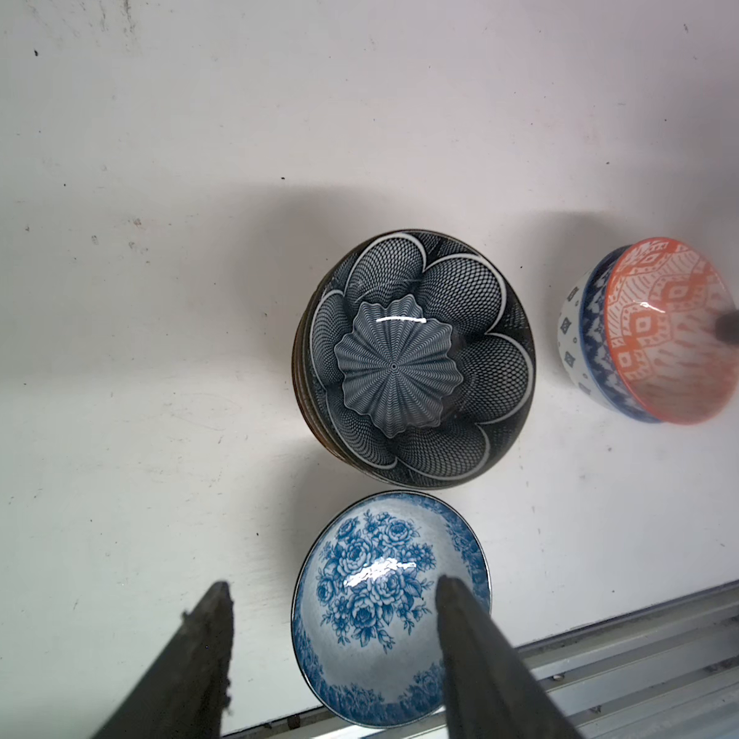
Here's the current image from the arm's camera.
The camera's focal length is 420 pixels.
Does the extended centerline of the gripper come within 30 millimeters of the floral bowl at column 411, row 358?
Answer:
No
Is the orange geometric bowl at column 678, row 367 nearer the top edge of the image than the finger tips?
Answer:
Yes
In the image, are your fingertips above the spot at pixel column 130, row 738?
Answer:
Yes
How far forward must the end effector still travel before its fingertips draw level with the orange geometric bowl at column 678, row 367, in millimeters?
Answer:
212 millimeters
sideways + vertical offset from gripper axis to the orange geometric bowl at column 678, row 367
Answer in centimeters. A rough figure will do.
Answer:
Right: 25 centimeters; down: 5 centimeters
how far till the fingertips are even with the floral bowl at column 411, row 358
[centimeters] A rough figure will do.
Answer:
15 centimeters
